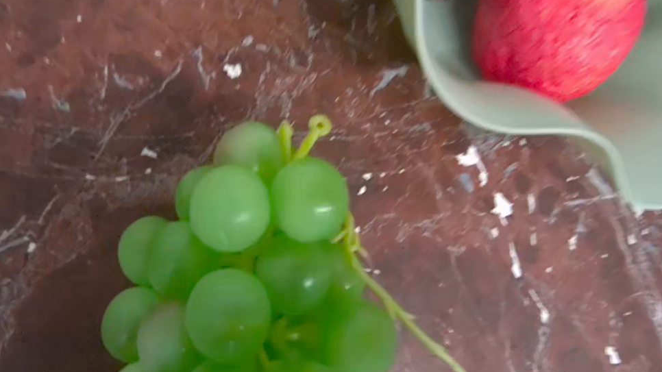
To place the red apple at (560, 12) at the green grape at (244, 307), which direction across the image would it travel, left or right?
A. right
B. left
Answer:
B
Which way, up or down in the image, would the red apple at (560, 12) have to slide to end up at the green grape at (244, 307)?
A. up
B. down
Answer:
B
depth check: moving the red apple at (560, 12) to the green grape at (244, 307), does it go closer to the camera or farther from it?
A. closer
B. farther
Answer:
A
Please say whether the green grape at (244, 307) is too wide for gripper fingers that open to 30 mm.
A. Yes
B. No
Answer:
B
